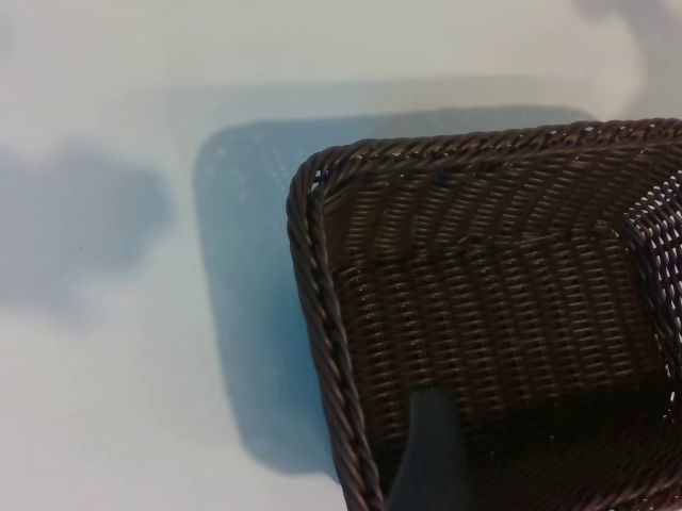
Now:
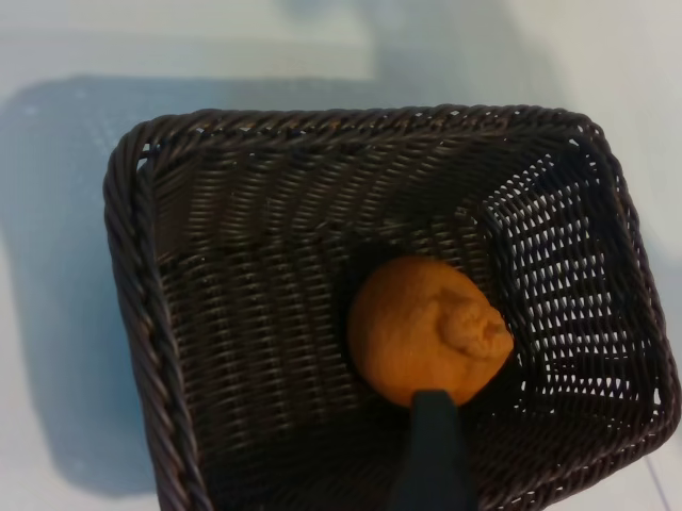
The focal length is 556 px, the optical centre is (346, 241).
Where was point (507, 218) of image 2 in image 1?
[650, 230]
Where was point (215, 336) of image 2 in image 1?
[371, 338]
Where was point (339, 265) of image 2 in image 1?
[480, 276]
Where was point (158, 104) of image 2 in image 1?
[320, 141]
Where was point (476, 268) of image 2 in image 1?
[619, 280]
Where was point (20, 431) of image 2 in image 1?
[220, 408]
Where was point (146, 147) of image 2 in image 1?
[318, 173]
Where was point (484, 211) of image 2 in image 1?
[625, 223]
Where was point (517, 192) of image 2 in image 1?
[658, 203]
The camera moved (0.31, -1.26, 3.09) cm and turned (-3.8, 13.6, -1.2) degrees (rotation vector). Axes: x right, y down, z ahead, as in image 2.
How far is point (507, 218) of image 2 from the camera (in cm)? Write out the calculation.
Same point in image 1: (650, 230)
Lens distortion: small
Corrected for the turn = (650, 230) rotated by (3.8, -13.6, 1.2) degrees = (497, 200)
Disparity in y = 200 − 218 = -18 px
Pixels from centre = 200 − 241 = -41 px
Depth = (focal length × move down − pixels from centre × move ahead) / disparity = (556 × (-1.26) − (-41) × 3.09) / (-18) = (-700.56 − (-126.69)) / (-18) = -573.87 / (-18) = 31.9 cm
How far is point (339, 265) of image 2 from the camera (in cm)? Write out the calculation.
Same point in image 1: (480, 276)
Lens distortion: small
Corrected for the turn = (480, 276) rotated by (3.8, -13.6, 1.2) degrees = (345, 240)
Disparity in y = 240 − 265 = -25 px
Pixels from centre = 240 − 241 = -1 px
Depth = (focal length × move down − pixels from centre × move ahead) / disparity = (556 × (-1.26) − (-1) × 3.09) / (-25) = (-700.56 − (-3.09)) / (-25) = -697.47 / (-25) = 27.9 cm
